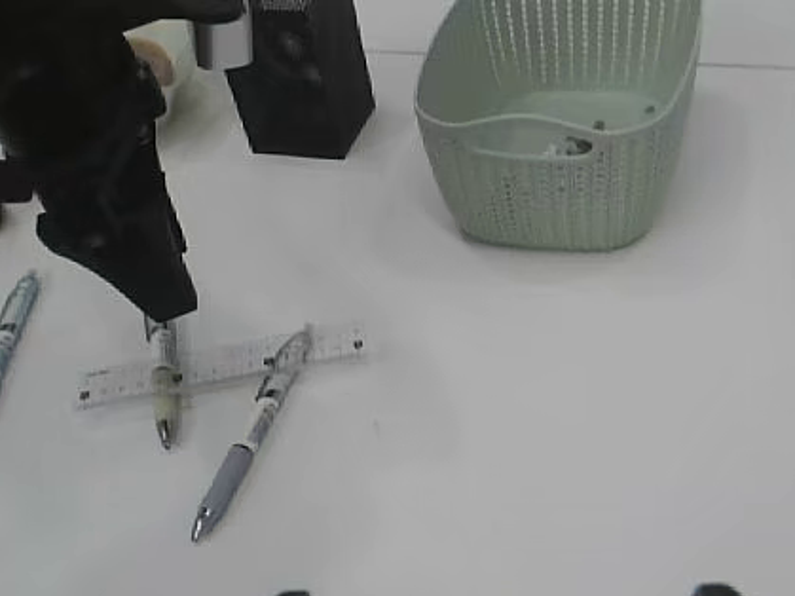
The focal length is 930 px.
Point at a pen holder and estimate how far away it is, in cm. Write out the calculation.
Location: (302, 78)
Opposite edges: (228, 79), (370, 79)
Span in the image = 370 - 228 = 142 px
Actual span: about 10.0 cm
Depth = focal length * actual span / span in the image = 930 * 10.0 / 142 = 65.5 cm
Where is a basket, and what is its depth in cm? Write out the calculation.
Location: (558, 133)
Opposite edges: (418, 126), (684, 126)
Span in the image = 684 - 418 = 266 px
Actual span: about 14.8 cm
Depth = focal length * actual span / span in the image = 930 * 14.8 / 266 = 51.7 cm
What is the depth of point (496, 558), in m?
0.434
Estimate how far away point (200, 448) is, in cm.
49.5
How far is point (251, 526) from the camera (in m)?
0.459
